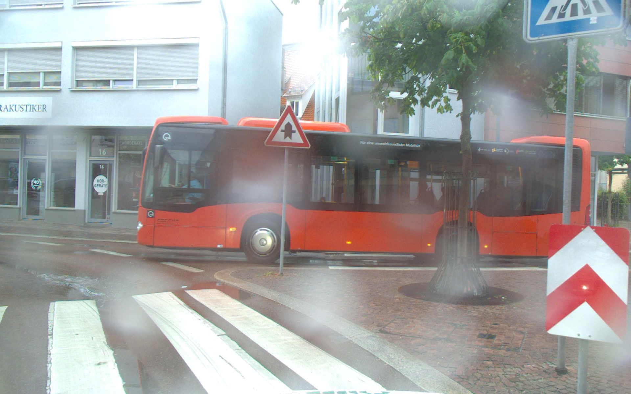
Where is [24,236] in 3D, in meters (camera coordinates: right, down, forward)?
(-8.82, 1.20, 15.79)

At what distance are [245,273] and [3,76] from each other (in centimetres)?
1257

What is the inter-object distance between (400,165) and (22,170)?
14139 millimetres

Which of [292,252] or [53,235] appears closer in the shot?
[292,252]

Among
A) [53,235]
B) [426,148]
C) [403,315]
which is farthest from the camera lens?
[53,235]

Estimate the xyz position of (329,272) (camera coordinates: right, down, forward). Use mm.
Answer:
(159, 1413, 10003)

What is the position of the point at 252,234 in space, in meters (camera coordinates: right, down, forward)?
(-1.55, 0.89, 12.02)

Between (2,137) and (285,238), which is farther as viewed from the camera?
(2,137)

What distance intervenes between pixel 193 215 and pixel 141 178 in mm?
8801

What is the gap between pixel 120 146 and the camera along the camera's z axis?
18.9m

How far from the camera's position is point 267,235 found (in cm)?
1143

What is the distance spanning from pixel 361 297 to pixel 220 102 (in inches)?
471

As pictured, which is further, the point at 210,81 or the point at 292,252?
the point at 210,81

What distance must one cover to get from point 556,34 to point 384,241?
7726 mm

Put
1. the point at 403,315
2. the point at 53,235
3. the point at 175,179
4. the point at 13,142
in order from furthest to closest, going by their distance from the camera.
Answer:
the point at 13,142 > the point at 53,235 > the point at 175,179 > the point at 403,315

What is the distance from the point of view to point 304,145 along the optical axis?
380 inches

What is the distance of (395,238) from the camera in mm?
11906

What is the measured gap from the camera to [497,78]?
8090 millimetres

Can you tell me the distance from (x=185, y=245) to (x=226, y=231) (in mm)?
871

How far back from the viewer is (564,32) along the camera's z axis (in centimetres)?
452

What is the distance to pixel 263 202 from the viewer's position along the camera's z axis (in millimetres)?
11438

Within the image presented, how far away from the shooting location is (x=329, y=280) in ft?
30.3

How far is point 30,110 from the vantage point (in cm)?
1847
